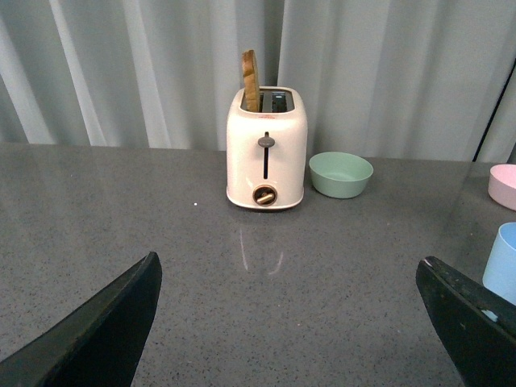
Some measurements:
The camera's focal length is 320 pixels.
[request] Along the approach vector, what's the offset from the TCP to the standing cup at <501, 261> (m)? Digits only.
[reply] 0.212
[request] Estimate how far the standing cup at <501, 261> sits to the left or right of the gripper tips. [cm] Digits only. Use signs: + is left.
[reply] -28.1
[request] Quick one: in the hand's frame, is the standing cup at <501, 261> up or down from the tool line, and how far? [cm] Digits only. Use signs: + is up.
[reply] -18.5
